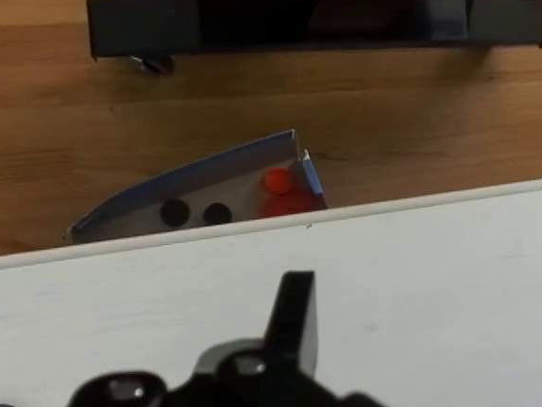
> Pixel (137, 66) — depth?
I'd estimate 1.014 meters.
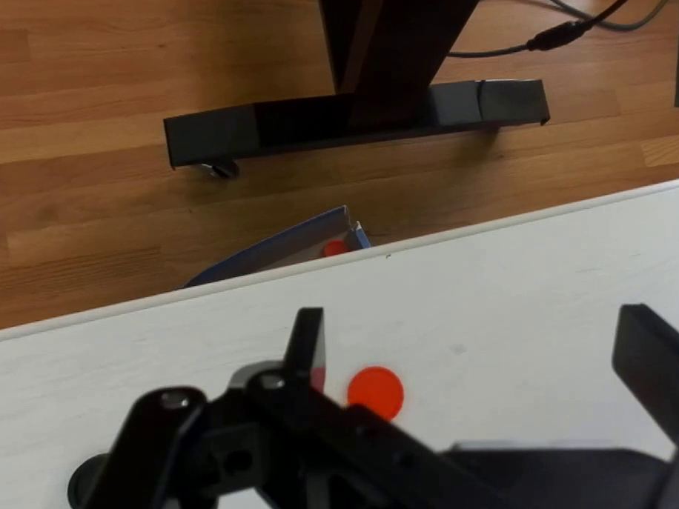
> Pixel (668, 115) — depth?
I'd estimate 1.082 meters.
